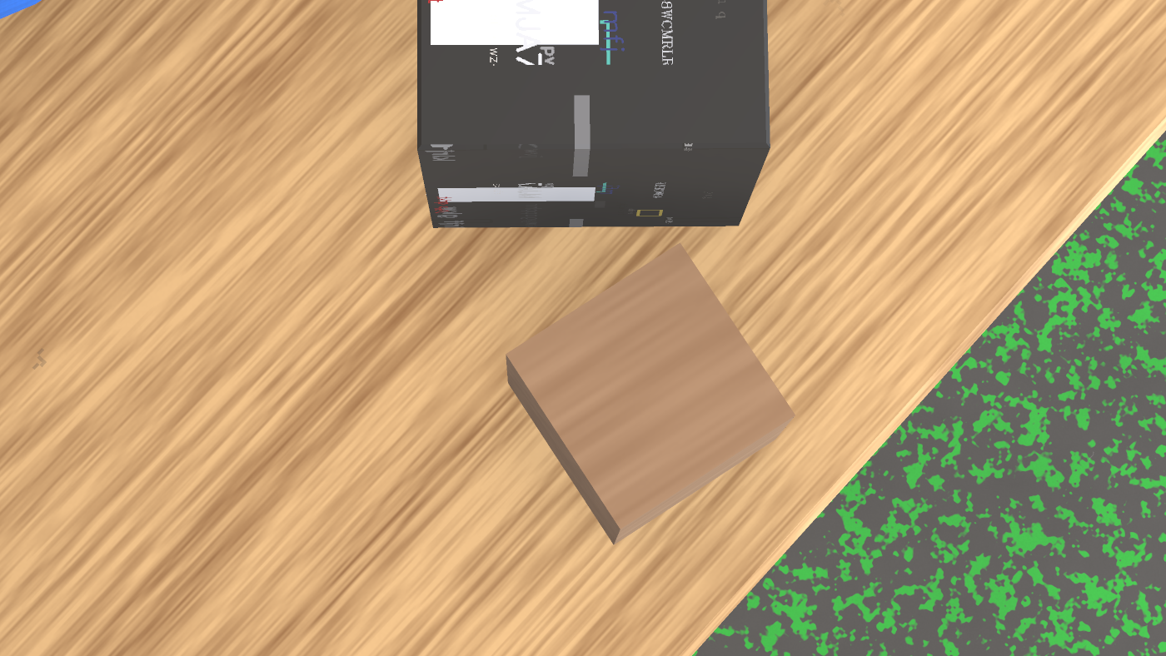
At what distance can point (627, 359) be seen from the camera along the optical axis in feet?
1.592

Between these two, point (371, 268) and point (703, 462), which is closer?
point (703, 462)

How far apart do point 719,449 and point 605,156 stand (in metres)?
0.063

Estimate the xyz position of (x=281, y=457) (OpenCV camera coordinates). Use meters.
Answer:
(-0.064, 0.027, 0.522)

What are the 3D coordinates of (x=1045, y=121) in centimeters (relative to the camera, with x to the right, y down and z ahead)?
(10.1, -4.5, 53.7)

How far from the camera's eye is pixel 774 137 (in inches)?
21.07

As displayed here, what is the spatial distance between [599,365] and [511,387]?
1.67 inches

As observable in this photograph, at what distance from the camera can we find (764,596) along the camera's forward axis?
1.148 meters

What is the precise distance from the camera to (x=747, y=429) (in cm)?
48.4

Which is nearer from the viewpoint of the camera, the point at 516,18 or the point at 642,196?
the point at 516,18

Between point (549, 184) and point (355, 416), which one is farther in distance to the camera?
point (355, 416)

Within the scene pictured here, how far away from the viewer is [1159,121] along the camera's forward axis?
538 millimetres

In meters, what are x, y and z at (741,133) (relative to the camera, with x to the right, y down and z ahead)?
(0.030, -0.036, 0.459)

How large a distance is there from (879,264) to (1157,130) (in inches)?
2.68

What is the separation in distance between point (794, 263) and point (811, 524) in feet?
2.084

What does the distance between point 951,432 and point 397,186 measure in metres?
0.670

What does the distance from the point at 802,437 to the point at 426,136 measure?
4.60 inches

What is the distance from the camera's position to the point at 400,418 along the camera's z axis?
52.4 centimetres

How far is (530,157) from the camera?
0.466 meters

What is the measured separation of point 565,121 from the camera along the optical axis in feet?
1.507

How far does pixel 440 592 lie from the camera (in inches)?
20.40
